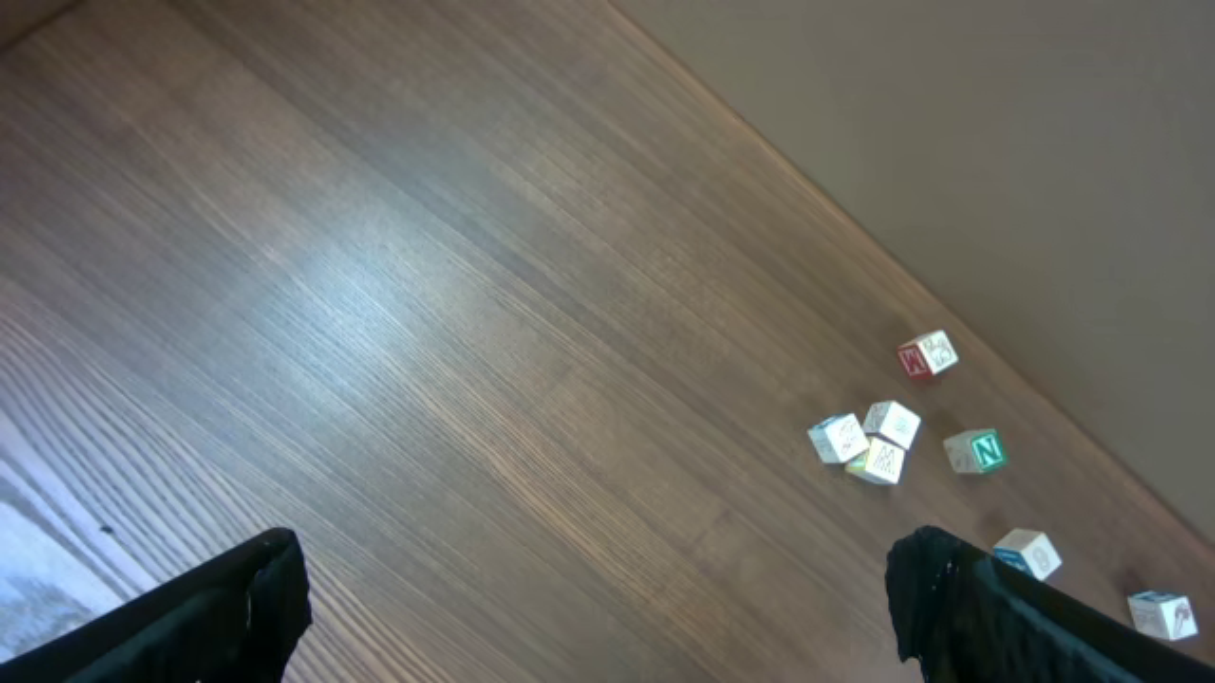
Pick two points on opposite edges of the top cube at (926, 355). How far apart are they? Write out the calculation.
Physical size ≈ 4.2 cm
Opposite edges: (904, 367), (949, 344)
Size in the image = √((949 - 904)² + (367 - 344)²) = 51 px
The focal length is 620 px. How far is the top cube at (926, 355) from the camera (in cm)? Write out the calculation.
Depth = focal length × physical size / size in the image = 620 × 4.2 / 51 = 51.1 cm
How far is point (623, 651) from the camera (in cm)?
44.9
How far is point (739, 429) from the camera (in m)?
0.51
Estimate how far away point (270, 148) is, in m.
0.48
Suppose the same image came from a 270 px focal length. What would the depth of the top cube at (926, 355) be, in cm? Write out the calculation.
Depth = focal length × physical size / size in the image = 270 × 4.2 / 51 = 22.2 cm
